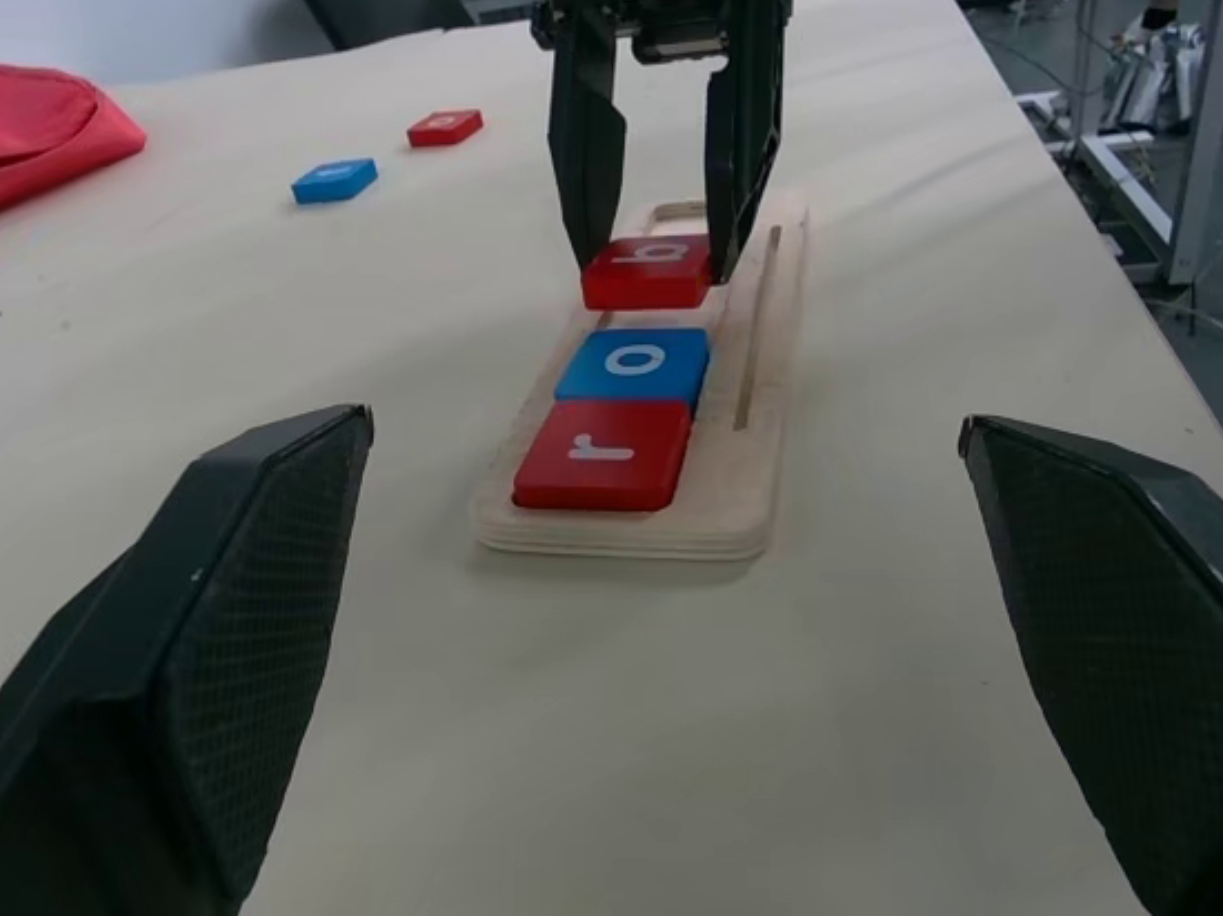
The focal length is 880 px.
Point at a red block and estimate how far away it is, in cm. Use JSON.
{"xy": [599, 454], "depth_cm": 16.5}
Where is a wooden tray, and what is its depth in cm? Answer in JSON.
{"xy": [719, 516], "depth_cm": 15.2}
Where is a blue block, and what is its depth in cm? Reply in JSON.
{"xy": [619, 365], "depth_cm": 18.9}
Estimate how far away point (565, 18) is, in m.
0.22
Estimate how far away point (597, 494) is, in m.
0.16
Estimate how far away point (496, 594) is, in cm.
15.5
